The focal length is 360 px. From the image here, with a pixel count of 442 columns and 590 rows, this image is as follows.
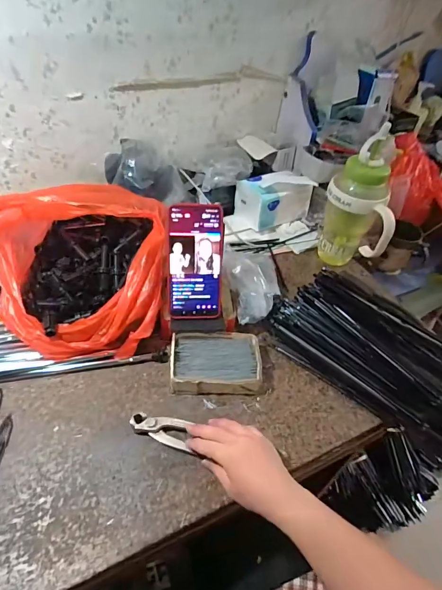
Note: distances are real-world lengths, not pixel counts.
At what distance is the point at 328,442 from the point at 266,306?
22.1 cm

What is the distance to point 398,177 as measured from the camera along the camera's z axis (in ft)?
2.67

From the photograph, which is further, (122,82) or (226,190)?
(226,190)

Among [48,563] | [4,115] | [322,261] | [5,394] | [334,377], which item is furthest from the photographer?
[322,261]

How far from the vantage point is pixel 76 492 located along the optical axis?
0.42 metres

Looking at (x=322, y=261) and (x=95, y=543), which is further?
(x=322, y=261)

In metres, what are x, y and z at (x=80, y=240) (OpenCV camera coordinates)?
(-0.236, -0.091, 0.601)

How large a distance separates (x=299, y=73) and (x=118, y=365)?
2.444ft

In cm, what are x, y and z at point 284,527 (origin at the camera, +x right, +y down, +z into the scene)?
(6.4, 23.5, 36.4)

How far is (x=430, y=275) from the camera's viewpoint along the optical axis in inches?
39.49

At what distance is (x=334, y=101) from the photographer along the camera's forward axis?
82.8cm

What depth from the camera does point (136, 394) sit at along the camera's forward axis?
20.12 inches

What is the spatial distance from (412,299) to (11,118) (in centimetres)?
108.1

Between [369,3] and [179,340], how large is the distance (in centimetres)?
84.2

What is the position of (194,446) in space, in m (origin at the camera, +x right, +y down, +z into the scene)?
(-0.033, 0.185, 0.440)

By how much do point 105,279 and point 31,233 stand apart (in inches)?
5.32

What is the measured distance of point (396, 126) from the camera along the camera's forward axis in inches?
35.94

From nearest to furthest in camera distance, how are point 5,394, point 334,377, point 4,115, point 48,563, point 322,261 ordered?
point 48,563 → point 5,394 → point 334,377 → point 4,115 → point 322,261

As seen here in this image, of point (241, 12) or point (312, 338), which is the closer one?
point (312, 338)

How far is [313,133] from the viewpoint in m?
0.80

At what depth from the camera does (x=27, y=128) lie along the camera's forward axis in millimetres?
655

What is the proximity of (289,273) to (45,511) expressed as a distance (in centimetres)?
54.9

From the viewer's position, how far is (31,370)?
51.2 centimetres
